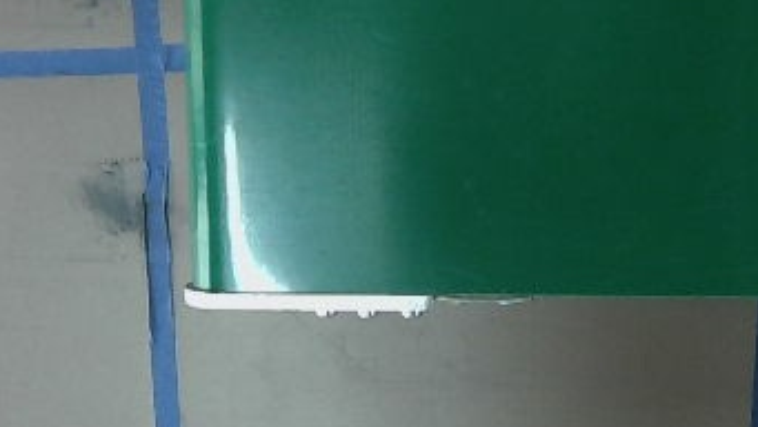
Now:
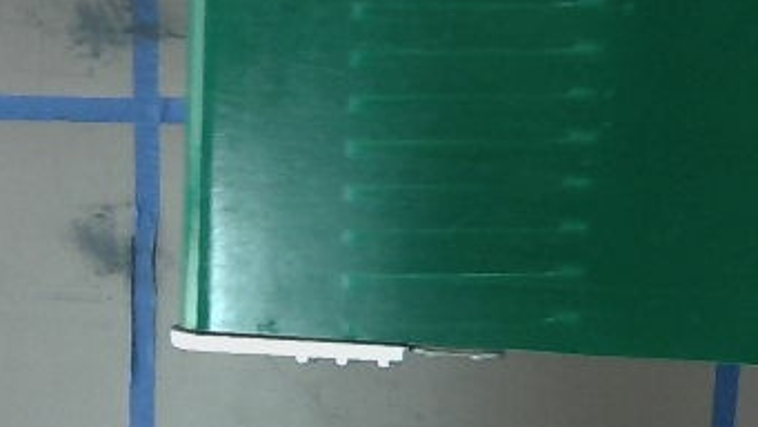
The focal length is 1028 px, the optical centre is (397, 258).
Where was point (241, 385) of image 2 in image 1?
[264, 341]
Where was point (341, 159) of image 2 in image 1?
[351, 101]
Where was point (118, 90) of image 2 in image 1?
[119, 39]
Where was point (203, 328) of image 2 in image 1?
[217, 287]
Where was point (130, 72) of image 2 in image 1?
[130, 19]
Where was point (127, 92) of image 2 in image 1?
[128, 41]
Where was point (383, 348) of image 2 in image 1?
[406, 298]
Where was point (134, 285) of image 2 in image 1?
[148, 242]
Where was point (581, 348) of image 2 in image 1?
[614, 289]
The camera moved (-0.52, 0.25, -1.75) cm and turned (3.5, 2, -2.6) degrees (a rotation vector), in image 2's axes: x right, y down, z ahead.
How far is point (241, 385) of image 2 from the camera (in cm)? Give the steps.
In image 1: (264, 341)
Lens distortion: small
Corrected for the turn = (264, 341) rotated by (-3.5, -2, 2.6) degrees = (221, 398)
Disparity in x = 221 − 241 = -20 px
Pixels from centre = 221 − 397 = -176 px
Depth = (focal length × move right − pixels from centre × move ahead) ÷ disparity = (1028 × (-0.52) − (-176) × (-1.75)) ÷ (-20) = (-534.56 − 308) ÷ (-20) = -842.56 ÷ (-20) = 42.1 cm
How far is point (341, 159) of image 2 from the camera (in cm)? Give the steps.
In image 1: (351, 101)
Lens distortion: small
Corrected for the turn = (351, 101) rotated by (-3.5, -2, 2.6) degrees = (321, 162)
Disparity in x = 321 − 341 = -20 px
Pixels from centre = 321 − 397 = -76 px
Depth = (focal length × move right − pixels from centre × move ahead) ÷ disparity = (1028 × (-0.52) − (-76) × (-1.75)) ÷ (-20) = (-534.56 − 133) ÷ (-20) = -667.56 ÷ (-20) = 33.4 cm
